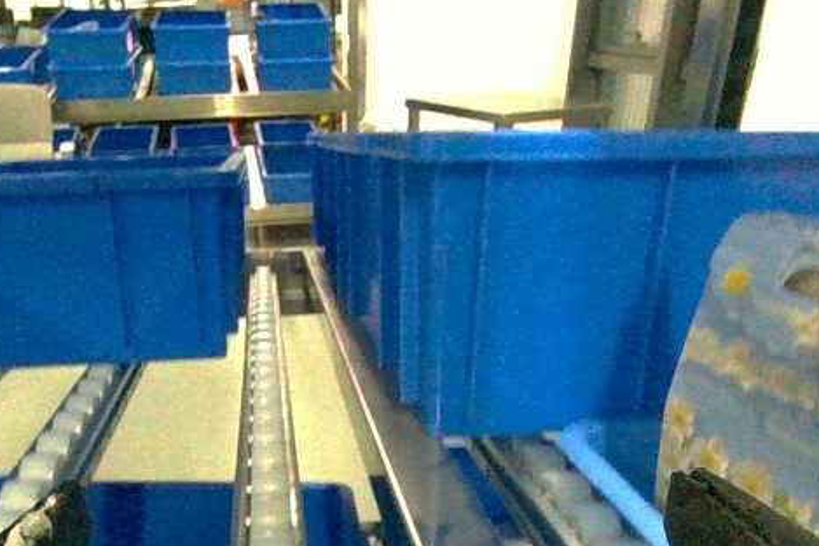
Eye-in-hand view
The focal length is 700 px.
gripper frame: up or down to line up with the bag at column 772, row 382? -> down
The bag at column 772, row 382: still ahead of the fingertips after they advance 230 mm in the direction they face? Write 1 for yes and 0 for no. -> 0
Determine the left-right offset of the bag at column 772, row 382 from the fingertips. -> right: 163 mm
